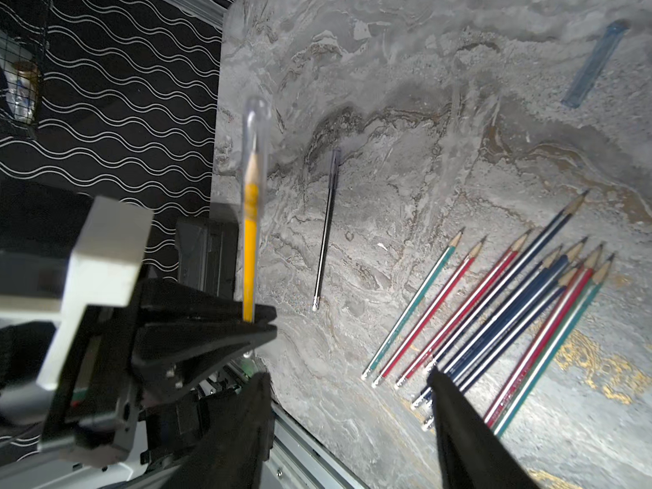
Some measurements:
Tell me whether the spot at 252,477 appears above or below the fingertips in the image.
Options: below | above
below

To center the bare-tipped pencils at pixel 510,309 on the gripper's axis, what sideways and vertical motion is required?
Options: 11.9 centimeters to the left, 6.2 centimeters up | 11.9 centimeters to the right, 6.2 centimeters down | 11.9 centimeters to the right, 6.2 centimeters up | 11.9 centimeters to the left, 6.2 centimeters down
11.9 centimeters to the right, 6.2 centimeters down

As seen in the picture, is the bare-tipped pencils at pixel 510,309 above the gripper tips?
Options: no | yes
yes

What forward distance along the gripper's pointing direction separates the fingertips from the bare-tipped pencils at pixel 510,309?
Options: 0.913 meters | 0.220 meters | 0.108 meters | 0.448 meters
0.108 meters

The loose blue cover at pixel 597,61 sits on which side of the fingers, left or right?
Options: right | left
right

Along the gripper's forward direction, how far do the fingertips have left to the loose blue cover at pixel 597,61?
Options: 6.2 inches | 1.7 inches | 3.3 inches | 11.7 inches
6.2 inches

